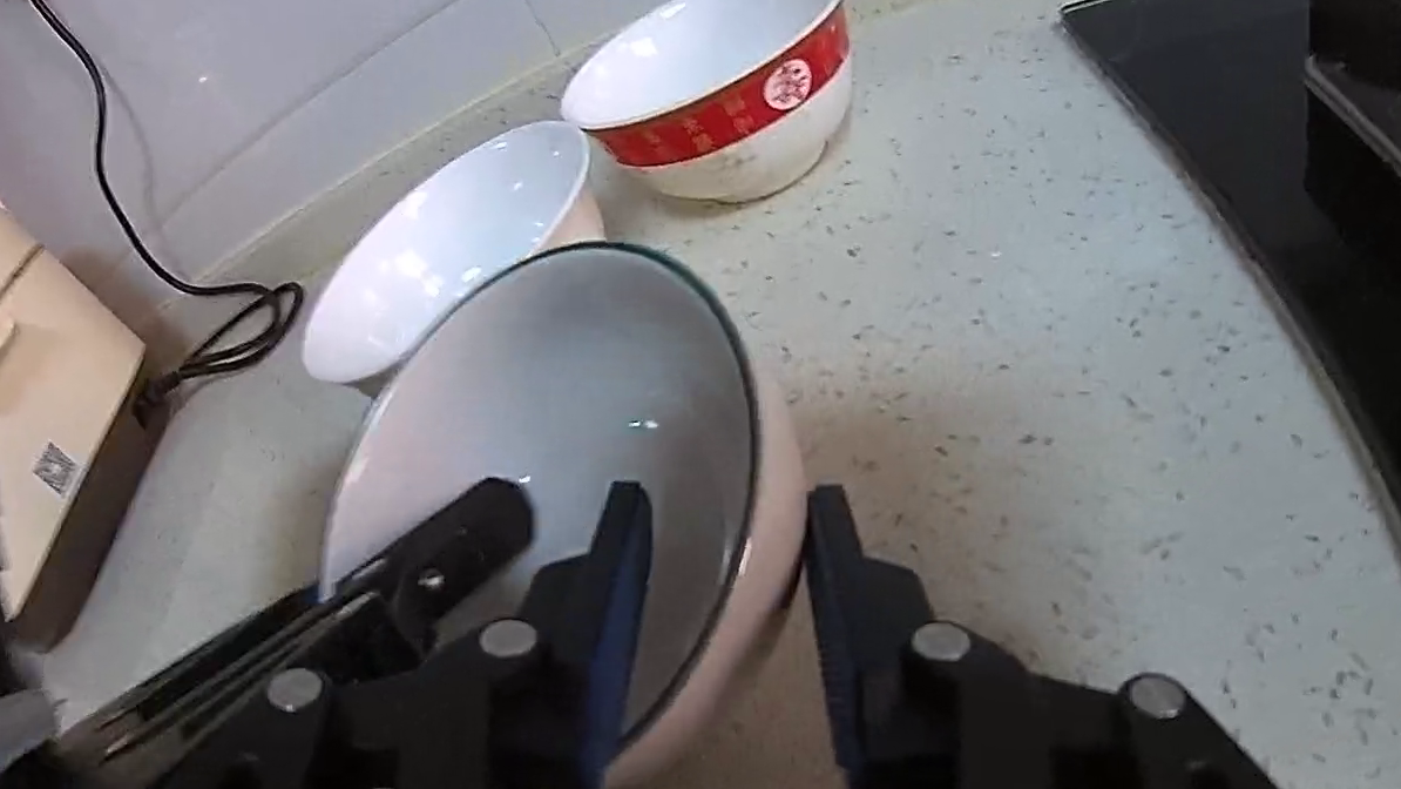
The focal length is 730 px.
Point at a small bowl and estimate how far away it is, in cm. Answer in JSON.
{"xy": [721, 95], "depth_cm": 18.7}
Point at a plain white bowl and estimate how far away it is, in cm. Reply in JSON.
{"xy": [513, 195], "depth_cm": 23.2}
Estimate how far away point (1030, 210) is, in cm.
17.2
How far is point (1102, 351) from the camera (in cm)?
13.6
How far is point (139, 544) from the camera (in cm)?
27.1
